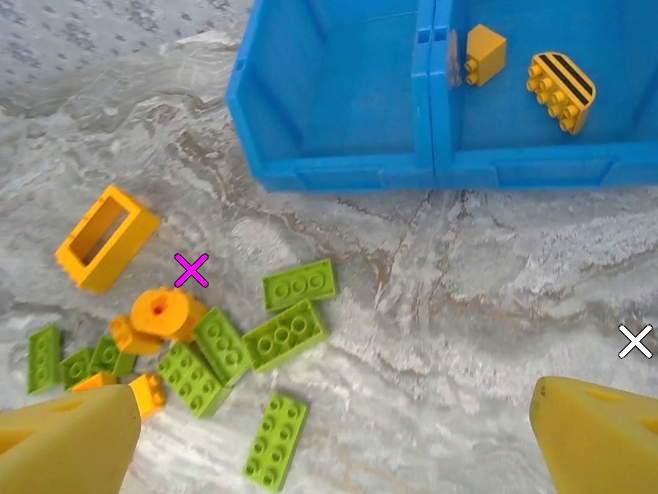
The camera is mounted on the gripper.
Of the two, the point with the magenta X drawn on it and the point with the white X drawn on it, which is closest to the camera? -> the point with the white X drawn on it
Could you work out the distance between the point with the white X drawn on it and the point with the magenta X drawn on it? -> 36.5 centimeters
